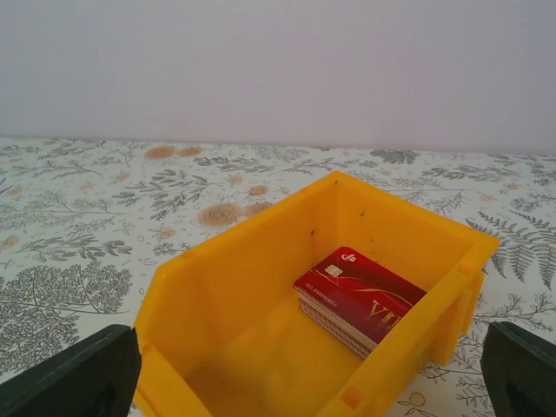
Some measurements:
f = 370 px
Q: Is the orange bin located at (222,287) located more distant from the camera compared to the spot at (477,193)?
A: No
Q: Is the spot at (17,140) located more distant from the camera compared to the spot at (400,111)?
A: Yes
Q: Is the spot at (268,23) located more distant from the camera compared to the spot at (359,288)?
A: Yes
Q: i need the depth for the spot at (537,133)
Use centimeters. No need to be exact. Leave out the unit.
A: 41
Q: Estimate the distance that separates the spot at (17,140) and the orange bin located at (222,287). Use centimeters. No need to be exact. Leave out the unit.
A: 52
